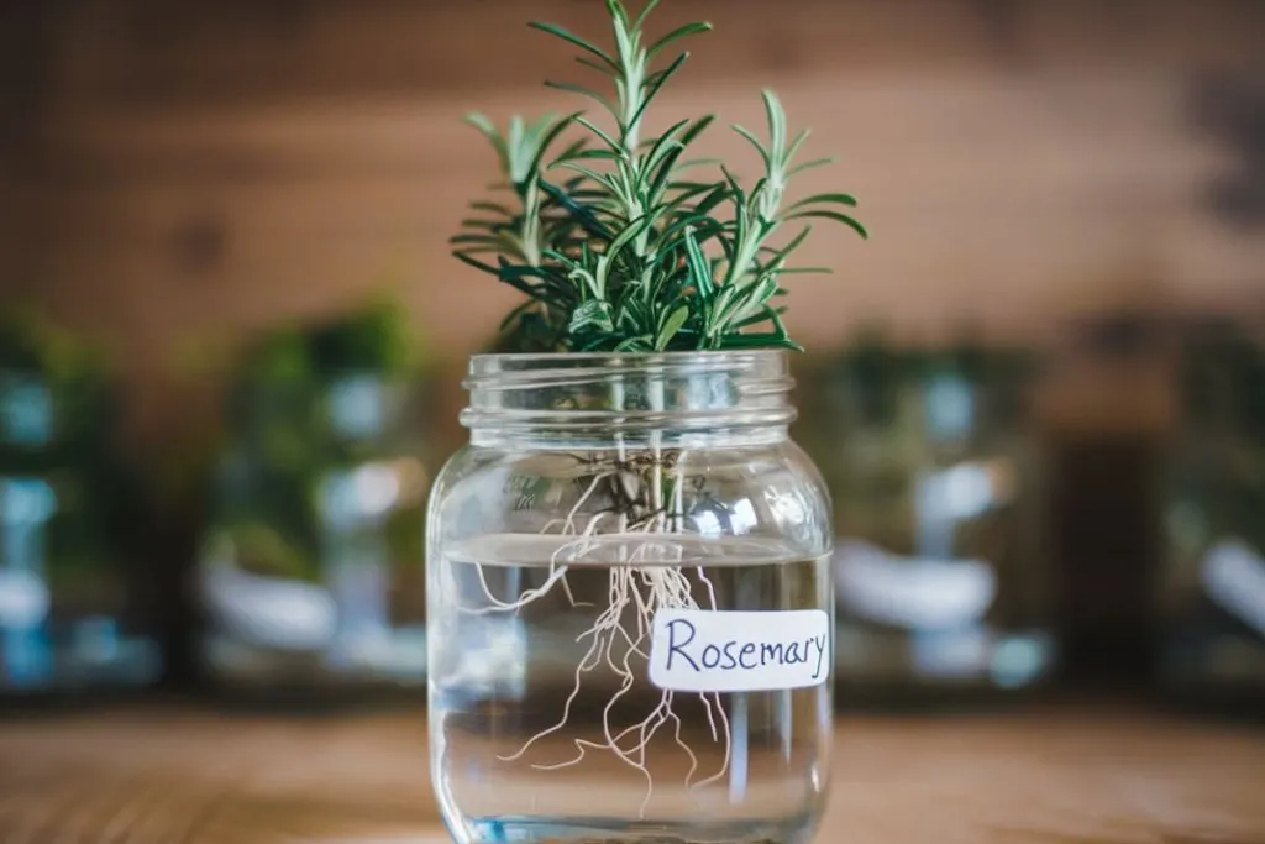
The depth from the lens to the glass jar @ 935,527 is 58.9 centimetres.
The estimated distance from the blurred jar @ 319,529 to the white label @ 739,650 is 21.1 centimetres.
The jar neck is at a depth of 43.5 centimetres.
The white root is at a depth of 43.2 centimetres.
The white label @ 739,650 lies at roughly 43.0 centimetres from the camera.
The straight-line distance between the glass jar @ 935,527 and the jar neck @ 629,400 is 18.5 centimetres.
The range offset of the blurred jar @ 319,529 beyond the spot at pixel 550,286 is 13.7 centimetres.
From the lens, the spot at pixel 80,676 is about 61.0 centimetres away.
